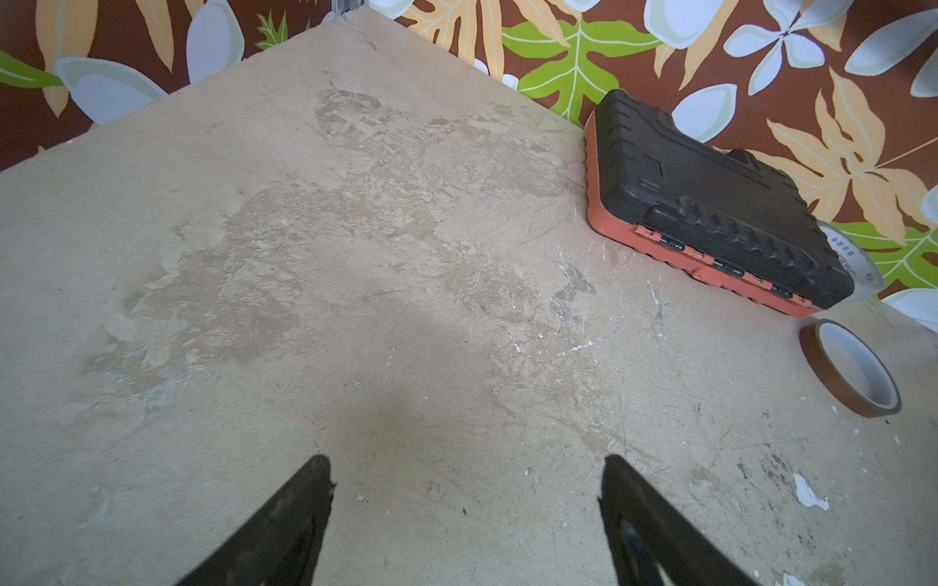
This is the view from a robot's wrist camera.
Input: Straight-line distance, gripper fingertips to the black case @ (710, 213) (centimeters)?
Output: It's 32.2 cm.
